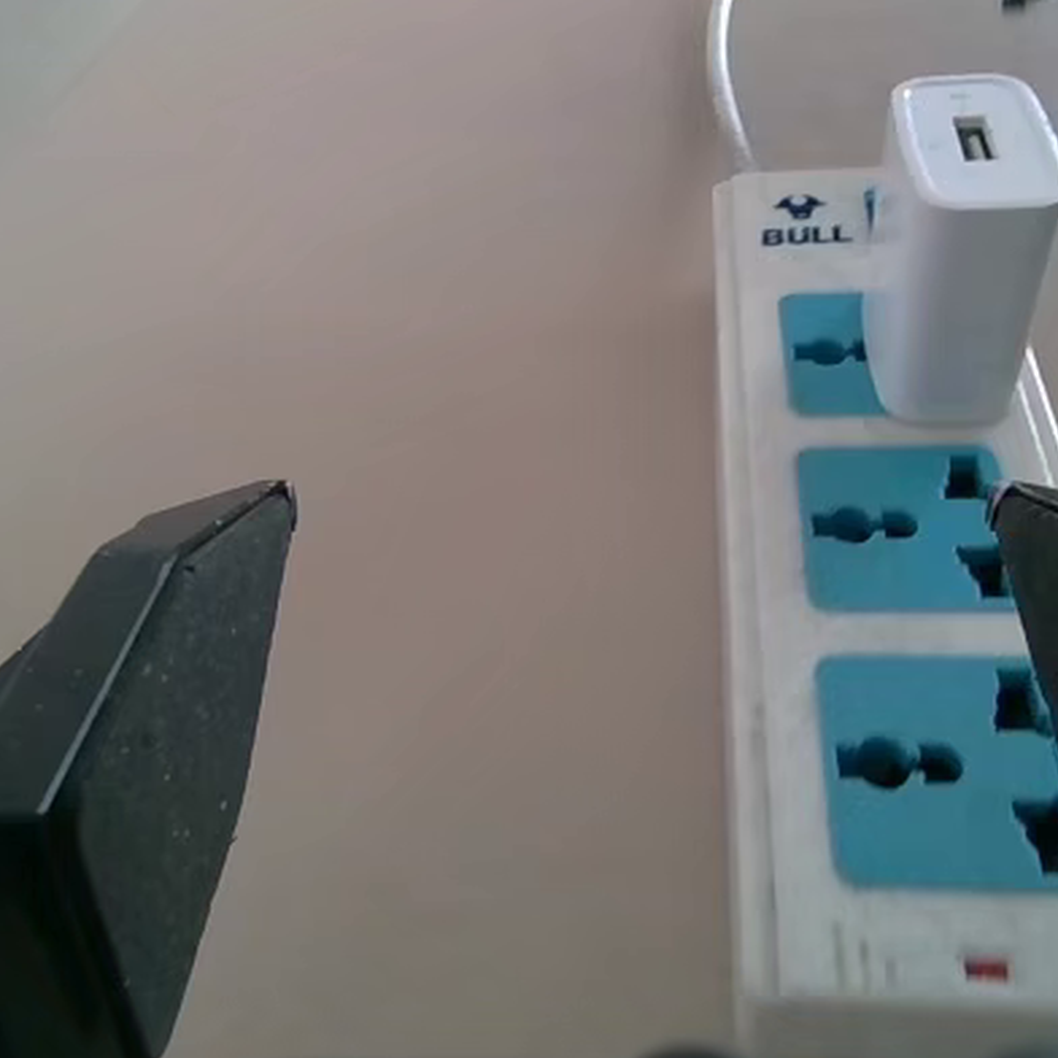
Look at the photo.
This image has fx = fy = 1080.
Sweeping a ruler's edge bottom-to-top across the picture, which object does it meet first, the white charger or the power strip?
the power strip

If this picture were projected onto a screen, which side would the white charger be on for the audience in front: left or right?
right

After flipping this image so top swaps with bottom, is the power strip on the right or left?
right

